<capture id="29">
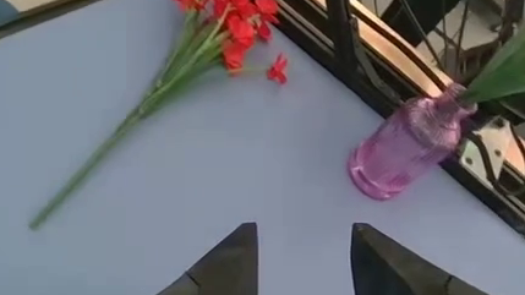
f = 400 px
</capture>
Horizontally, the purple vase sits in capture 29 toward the right.
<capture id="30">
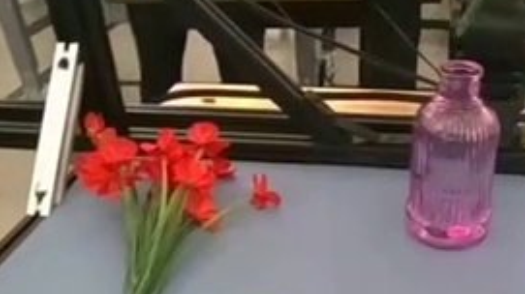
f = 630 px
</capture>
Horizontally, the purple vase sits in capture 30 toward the right.
